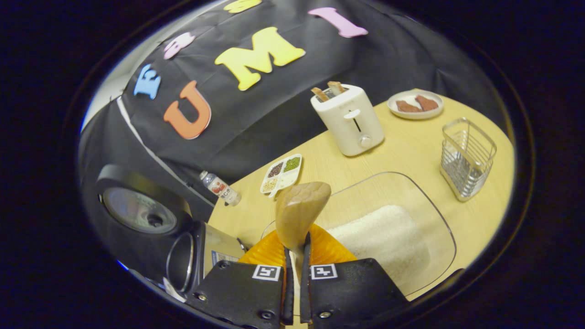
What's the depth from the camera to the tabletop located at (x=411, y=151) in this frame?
24.9 cm
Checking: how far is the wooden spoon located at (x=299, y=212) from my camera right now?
8.2 cm
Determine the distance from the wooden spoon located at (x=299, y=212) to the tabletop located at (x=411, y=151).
32.0 cm
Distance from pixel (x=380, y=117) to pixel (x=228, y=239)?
60.6 cm
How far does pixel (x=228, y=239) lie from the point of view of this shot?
27.5 cm
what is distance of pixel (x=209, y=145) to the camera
67.2 cm
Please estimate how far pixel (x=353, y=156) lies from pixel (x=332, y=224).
20.8 cm
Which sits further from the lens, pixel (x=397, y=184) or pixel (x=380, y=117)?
pixel (x=380, y=117)
